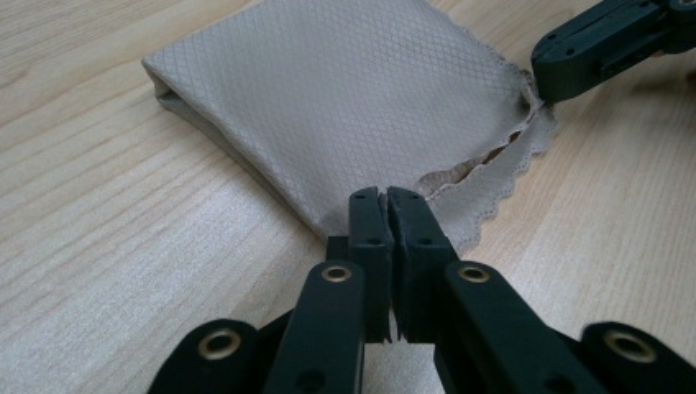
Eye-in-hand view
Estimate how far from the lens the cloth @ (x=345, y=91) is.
Approx. 5.2in.

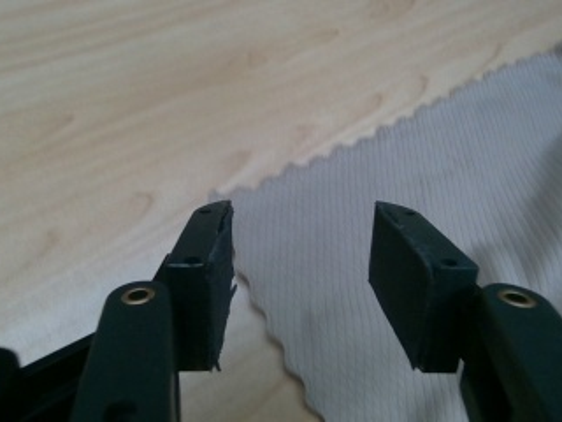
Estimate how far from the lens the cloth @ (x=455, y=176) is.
Approx. 7.5in.

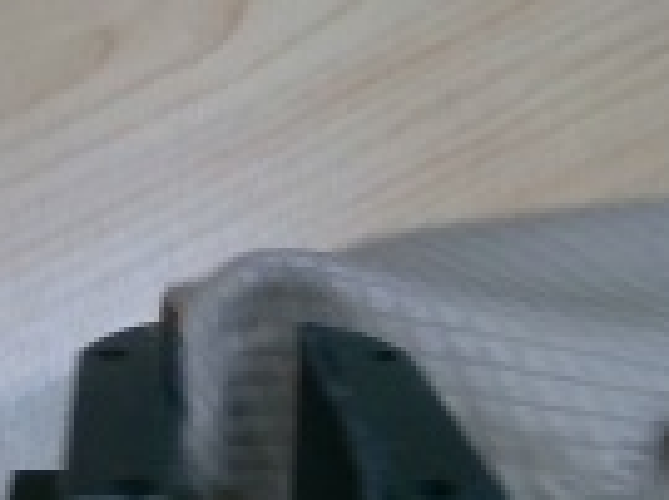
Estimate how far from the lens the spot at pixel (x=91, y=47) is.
Approx. 8.2in.

